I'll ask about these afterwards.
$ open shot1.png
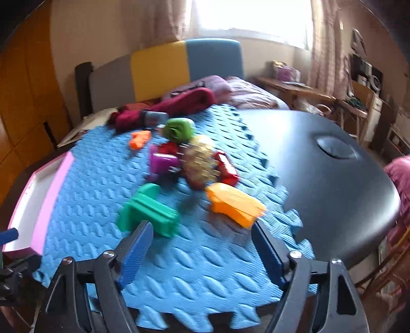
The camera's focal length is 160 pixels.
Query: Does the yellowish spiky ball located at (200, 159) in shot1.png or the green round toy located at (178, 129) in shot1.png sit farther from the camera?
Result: The green round toy
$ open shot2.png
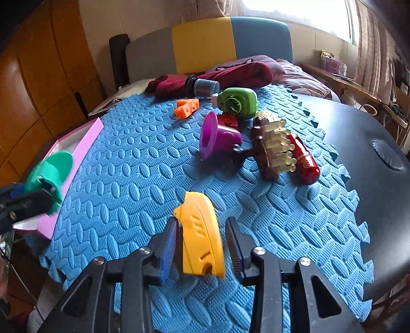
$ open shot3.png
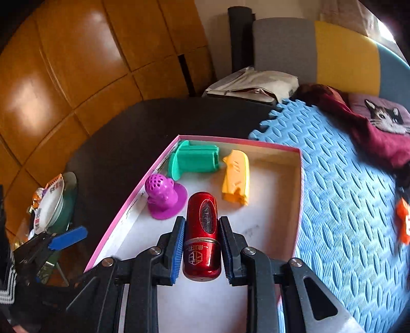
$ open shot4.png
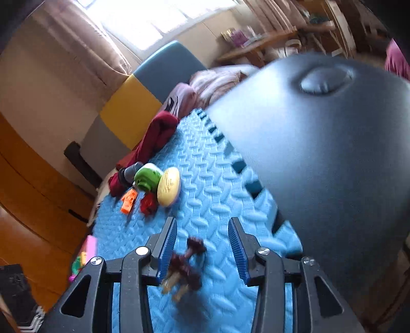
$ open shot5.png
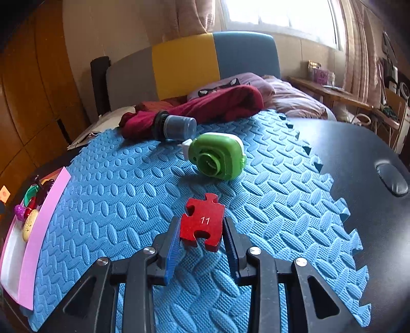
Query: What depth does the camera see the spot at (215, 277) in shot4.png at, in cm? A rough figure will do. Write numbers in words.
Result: Fourteen centimetres
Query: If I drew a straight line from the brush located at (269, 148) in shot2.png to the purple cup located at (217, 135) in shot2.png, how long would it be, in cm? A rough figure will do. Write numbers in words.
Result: Six centimetres
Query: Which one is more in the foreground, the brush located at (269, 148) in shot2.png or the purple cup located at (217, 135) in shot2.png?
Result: The brush
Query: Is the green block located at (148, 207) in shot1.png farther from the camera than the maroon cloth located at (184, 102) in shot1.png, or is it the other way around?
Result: The maroon cloth
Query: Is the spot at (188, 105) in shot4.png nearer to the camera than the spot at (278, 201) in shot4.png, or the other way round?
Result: The spot at (278, 201) in shot4.png
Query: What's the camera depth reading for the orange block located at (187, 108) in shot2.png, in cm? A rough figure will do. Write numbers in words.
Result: Twenty-five centimetres
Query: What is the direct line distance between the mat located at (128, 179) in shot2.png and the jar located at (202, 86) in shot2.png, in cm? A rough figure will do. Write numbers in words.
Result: Twenty-four centimetres
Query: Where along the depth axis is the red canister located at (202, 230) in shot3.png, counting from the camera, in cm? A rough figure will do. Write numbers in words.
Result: Ten centimetres
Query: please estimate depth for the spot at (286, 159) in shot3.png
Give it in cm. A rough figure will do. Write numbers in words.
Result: Nineteen centimetres
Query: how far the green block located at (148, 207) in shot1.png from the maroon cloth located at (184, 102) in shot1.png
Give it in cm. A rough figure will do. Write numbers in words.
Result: Thirty-four centimetres
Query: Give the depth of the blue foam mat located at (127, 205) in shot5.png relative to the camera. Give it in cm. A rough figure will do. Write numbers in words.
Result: Eighteen centimetres
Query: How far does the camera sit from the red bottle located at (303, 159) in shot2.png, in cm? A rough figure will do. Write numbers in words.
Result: Fourteen centimetres
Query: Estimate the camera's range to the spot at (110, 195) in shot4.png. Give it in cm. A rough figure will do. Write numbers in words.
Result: Fifty-four centimetres
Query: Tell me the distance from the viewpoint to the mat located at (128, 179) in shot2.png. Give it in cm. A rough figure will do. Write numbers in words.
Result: Nineteen centimetres
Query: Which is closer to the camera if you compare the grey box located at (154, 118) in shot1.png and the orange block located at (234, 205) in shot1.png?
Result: The orange block
